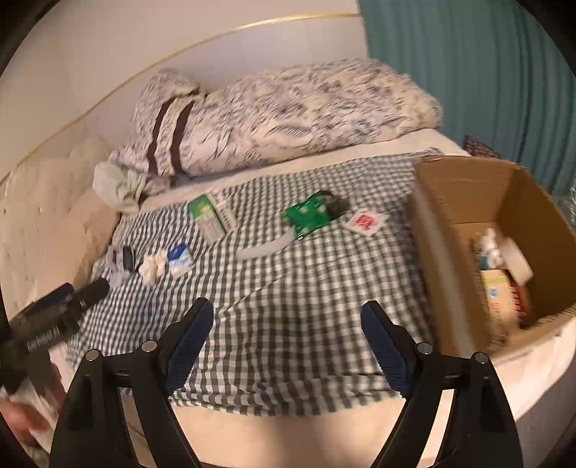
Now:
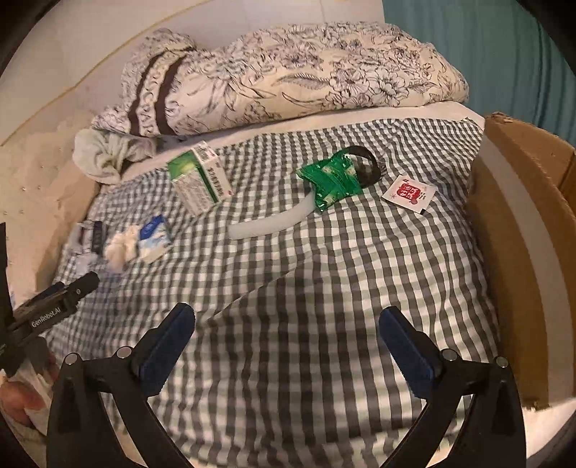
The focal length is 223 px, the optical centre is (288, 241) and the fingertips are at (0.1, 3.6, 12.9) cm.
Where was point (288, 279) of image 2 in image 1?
[275, 284]
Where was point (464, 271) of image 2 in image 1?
[401, 275]
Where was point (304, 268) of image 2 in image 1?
[287, 277]
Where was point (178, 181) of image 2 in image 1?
[198, 219]
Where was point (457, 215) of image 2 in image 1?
[402, 235]
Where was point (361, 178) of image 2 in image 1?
[330, 213]
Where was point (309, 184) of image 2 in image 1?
[292, 220]
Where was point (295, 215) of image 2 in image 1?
[282, 242]
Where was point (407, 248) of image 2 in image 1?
[358, 261]
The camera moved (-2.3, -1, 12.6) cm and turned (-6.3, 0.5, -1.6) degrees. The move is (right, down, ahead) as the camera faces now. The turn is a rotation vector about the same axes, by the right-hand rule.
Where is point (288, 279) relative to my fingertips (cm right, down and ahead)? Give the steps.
In image 1: (275, 284)
Lens distortion: small
With the camera's turn undone = (275, 284) rotated by (6.3, -0.5, 1.6) degrees = (272, 259)
Parallax in y = 259 - 279 = -20 px
Pixels from centre = 259 - 241 = 18 px
Depth = (focal length * move down - pixels from centre * move ahead) / parallax = (223 * (-1) - 18 * 12.6) / (-20) = (-223 - 226.8) / (-20) = -449.8 / (-20) = 22.5 cm
Right of the camera = (x - centre x) * depth / focal length = (288 - 288) * 22.5 / 223 = 0.0 cm
Down from the camera = (y - centre y) * depth / focal length = (279 - 241) * 22.5 / 223 = 3.8 cm
Offset = (right, down, depth) - fingertips = (0.0, 3.8, 22.5) - (0.1, 3.6, 12.9) = (-0.1, 0.2, 9.6) cm
Would the fingertips close on that exact spot? no
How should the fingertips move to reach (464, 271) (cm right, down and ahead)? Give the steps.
In image 1: (401, 275)
Lens distortion: too large to triangulate
Depth by eye: about 18.9 cm
Right of the camera: about 19.7 cm
Down from the camera: about 3.3 cm
Offset = (right, down, depth) - fingertips = (19.7, 3.3, 18.9) - (0.1, 3.6, 12.9) = (19.6, -0.3, 6.0) cm
Would the fingertips close on that exact spot? no
